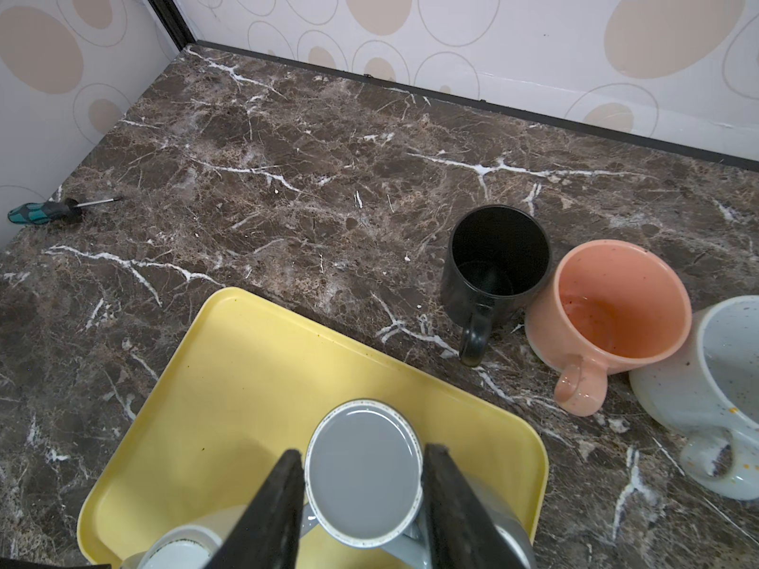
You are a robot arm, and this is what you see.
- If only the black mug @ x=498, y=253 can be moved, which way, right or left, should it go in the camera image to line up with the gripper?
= left
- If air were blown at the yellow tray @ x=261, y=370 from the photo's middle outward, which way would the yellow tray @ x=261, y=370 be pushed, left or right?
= left
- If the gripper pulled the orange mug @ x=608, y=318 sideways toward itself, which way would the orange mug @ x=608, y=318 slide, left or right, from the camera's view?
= left
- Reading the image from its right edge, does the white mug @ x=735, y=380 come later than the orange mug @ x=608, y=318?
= no
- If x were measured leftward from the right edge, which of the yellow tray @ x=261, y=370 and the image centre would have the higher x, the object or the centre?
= the object
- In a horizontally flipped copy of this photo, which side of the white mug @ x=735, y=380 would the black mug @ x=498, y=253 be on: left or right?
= right
